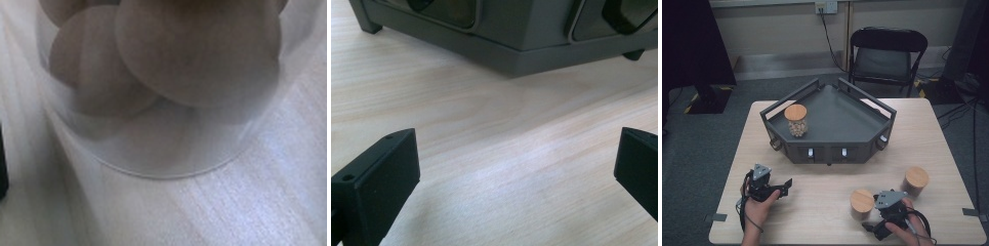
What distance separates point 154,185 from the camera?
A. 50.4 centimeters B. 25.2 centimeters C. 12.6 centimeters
C. 12.6 centimeters
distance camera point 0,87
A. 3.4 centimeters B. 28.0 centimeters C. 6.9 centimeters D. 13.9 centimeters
D. 13.9 centimeters
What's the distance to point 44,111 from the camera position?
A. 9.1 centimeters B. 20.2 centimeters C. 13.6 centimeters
C. 13.6 centimeters
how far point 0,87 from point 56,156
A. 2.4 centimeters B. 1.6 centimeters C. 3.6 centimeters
C. 3.6 centimeters
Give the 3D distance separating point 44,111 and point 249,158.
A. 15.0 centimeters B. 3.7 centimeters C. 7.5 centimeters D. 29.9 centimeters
C. 7.5 centimeters
